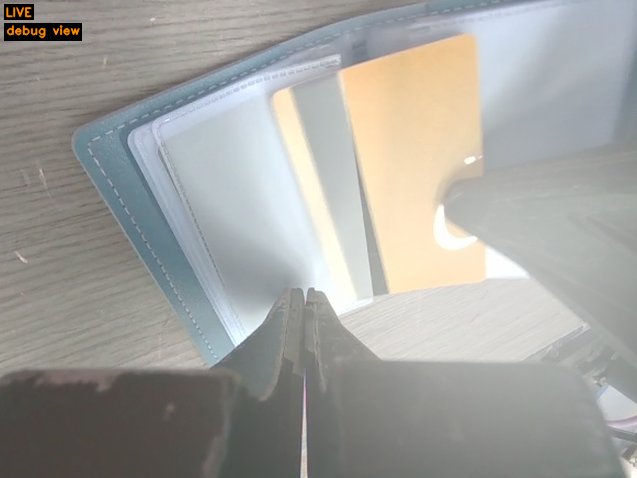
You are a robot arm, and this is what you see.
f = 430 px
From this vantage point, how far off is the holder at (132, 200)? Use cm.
It's about 11.3 centimetres away.

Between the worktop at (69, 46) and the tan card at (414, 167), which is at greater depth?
The tan card is the farther one.

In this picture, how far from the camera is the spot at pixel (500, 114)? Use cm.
The depth is 12.8 centimetres.

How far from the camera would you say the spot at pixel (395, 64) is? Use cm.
Estimated at 11.2 centimetres.

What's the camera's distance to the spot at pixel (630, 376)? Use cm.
The depth is 33.7 centimetres.

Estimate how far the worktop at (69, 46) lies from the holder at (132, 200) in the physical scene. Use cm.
It comes to 3.8 centimetres.

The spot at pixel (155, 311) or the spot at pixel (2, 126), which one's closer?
The spot at pixel (2, 126) is closer to the camera.

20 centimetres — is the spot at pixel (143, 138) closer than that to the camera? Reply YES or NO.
YES.

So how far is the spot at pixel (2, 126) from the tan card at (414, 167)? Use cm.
My estimate is 10.5 centimetres.

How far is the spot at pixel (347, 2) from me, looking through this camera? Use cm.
Somewhere near 11.9 centimetres.

